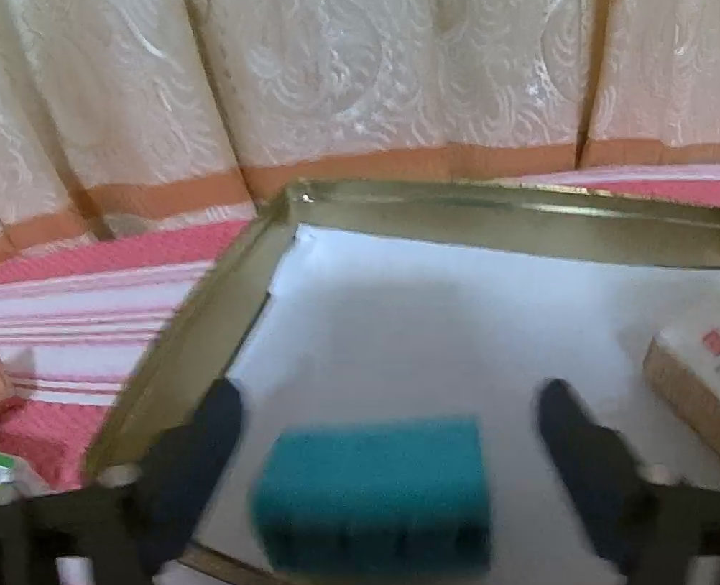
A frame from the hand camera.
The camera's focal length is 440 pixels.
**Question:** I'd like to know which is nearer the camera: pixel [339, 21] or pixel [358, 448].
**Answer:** pixel [358, 448]

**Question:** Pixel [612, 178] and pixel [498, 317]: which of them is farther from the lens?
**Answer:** pixel [612, 178]

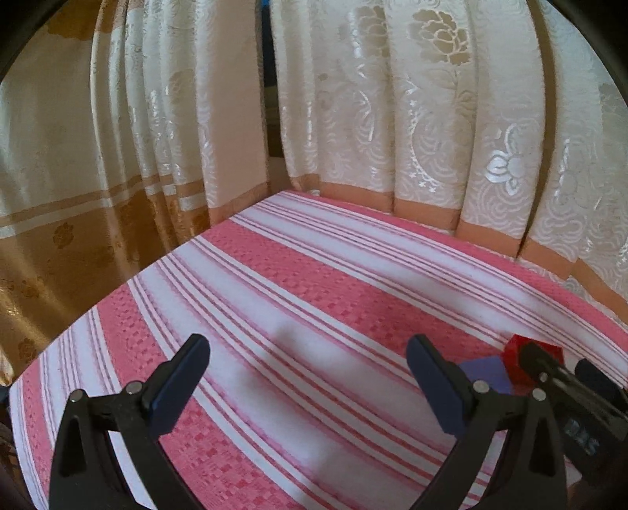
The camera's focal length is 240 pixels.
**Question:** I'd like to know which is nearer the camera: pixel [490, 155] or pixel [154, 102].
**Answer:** pixel [490, 155]

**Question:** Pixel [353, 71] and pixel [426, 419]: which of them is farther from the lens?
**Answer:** pixel [353, 71]

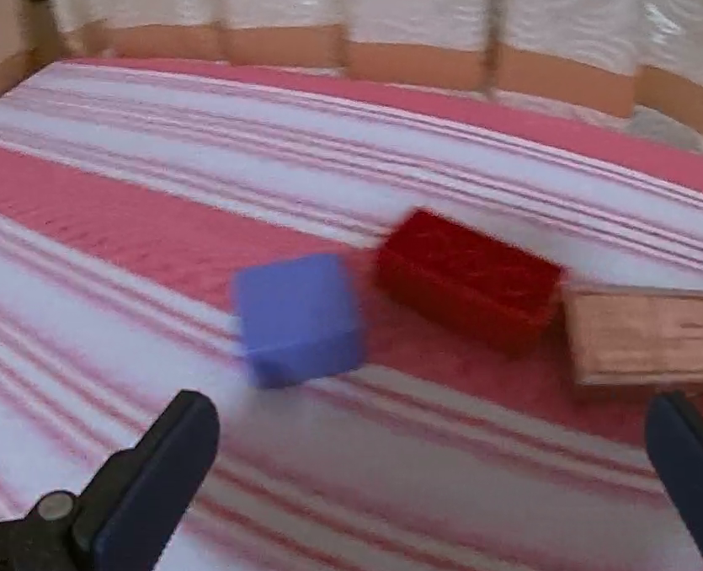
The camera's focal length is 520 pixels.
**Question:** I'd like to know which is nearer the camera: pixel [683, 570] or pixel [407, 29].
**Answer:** pixel [683, 570]

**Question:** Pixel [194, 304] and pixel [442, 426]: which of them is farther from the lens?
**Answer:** pixel [194, 304]

